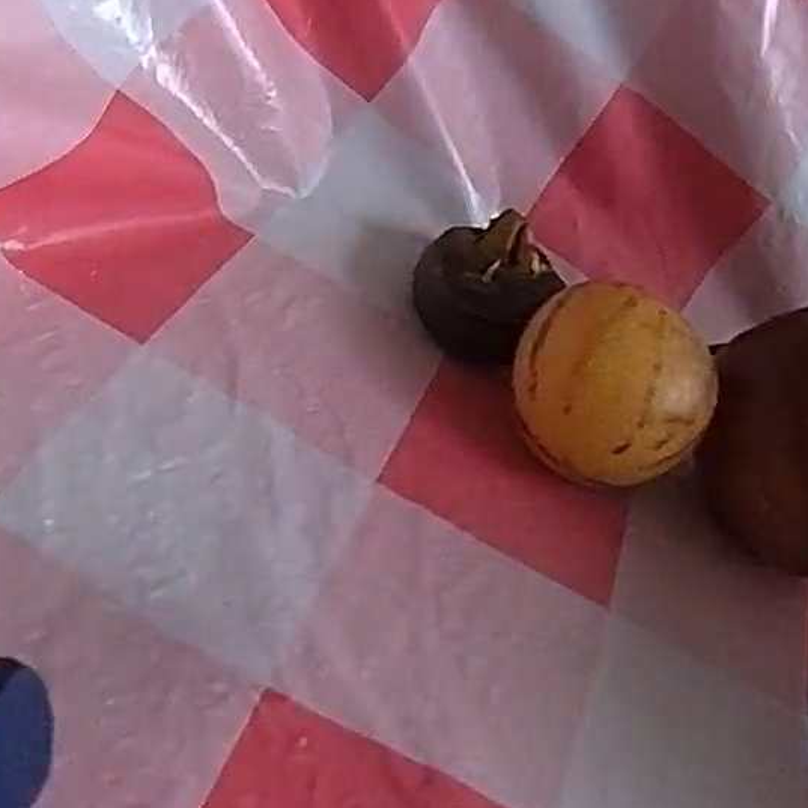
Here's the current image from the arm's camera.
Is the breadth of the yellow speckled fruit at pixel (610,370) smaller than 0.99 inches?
no
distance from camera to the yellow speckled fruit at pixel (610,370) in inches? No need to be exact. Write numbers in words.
seven inches
